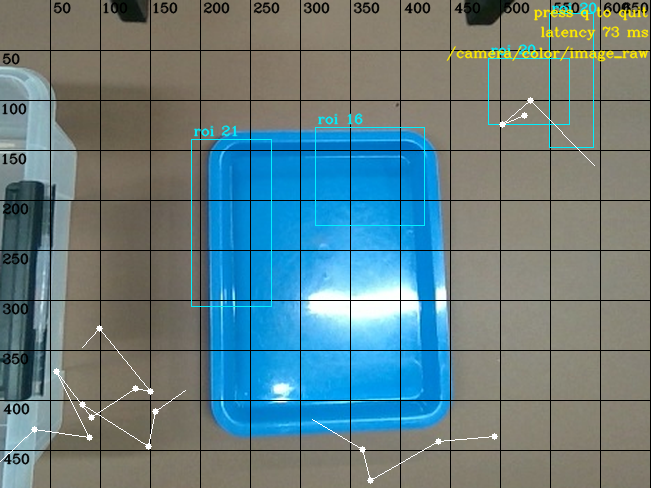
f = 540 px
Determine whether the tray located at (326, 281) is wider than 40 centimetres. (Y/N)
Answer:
N
